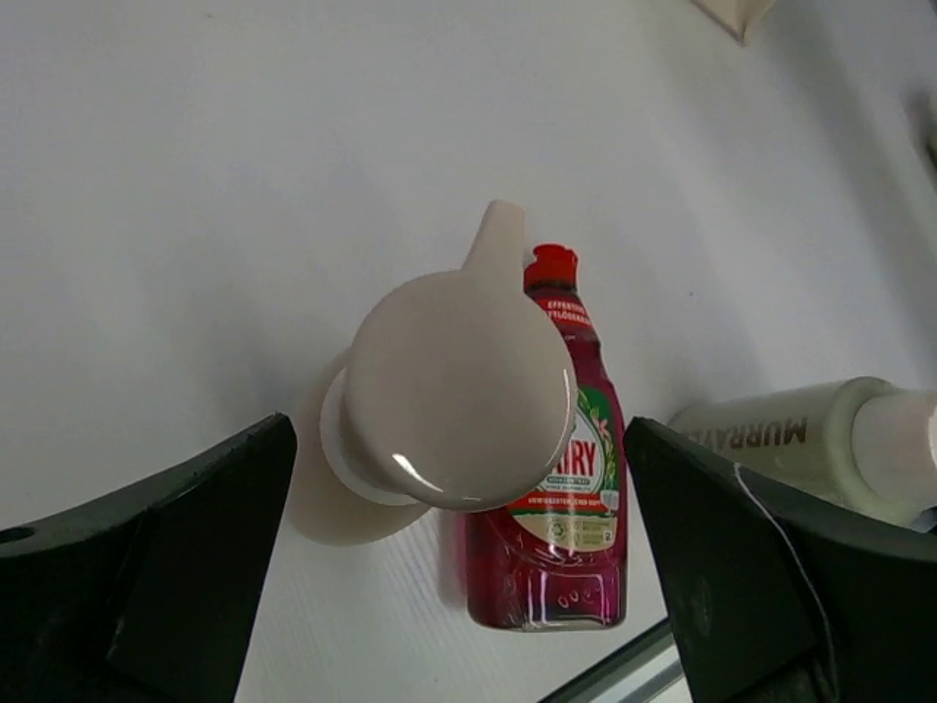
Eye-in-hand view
**From the tips of the fingers, how far is it to the bottle at [545, 555]? Use a full sentence.**
From the end effector fingertips to the bottle at [545, 555] it is 5.9 inches.

